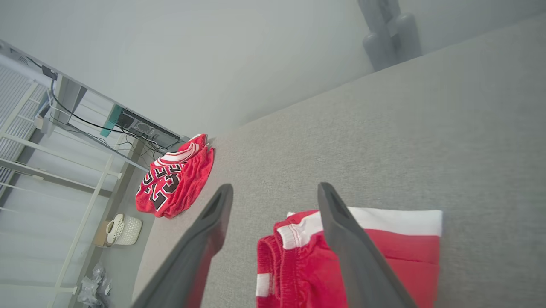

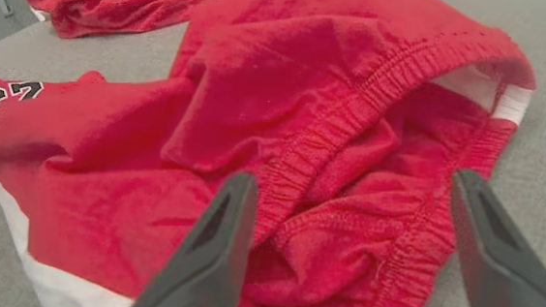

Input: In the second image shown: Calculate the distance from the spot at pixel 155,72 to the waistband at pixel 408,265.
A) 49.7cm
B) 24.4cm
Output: B)
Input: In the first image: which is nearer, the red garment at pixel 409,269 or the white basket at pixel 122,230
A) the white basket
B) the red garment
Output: B)
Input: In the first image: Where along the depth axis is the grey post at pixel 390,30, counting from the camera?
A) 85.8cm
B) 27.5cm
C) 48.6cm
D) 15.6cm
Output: C)
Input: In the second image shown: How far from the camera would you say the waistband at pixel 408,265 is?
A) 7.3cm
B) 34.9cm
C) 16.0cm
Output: C)
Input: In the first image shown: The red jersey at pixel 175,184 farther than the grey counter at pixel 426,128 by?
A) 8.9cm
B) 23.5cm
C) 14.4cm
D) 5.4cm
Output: B)
